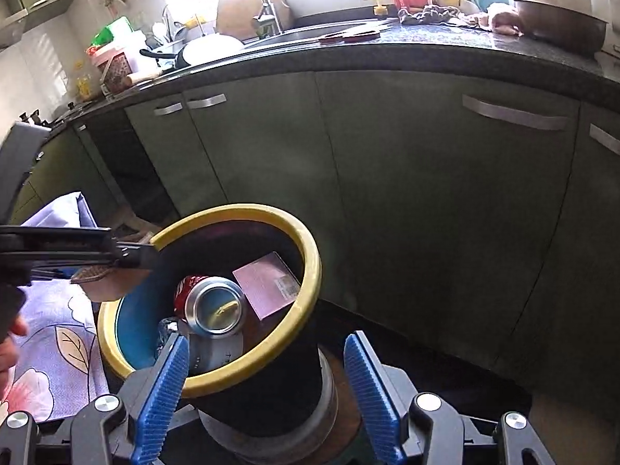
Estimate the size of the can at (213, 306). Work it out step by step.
True size ≈ 6.5 cm
Endpoints: (183, 305), (245, 308)
Size in pixels = √((245 - 183)² + (308 - 305)²) = 62 px
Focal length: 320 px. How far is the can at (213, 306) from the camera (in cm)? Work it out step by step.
Distance = focal length · true size / size in pixels = 320 · 6.5 / 62 = 33.5 cm
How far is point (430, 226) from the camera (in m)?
0.52
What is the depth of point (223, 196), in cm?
95.6
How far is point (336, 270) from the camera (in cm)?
82.7
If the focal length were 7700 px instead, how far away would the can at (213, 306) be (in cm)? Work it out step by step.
Distance = focal length · true size / size in pixels = 7700 · 6.5 / 62 = 807.3 cm
